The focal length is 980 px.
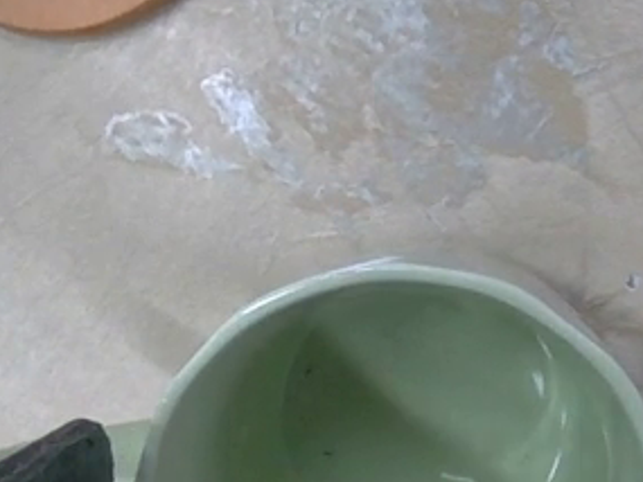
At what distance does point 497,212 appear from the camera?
0.233m

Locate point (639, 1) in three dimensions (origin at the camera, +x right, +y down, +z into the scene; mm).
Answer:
(73, -55, 226)

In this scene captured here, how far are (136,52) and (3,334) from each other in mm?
78

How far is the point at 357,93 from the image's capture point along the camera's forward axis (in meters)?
0.237

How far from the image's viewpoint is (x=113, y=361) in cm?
25.0

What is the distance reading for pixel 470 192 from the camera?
0.768ft

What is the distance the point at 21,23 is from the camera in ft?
0.792

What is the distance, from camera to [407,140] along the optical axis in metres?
0.236

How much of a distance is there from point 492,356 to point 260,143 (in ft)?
0.262

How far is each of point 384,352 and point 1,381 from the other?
0.351 ft

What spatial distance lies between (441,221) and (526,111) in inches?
1.29

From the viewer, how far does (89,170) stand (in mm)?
248

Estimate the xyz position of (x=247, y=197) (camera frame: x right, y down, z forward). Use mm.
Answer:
(-18, -10, 242)

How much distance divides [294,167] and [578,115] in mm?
68

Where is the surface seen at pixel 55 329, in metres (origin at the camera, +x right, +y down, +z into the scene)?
(-0.066, 0.023, 0.251)

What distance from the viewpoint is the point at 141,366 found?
9.79 inches

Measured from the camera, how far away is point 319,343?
20.8 centimetres
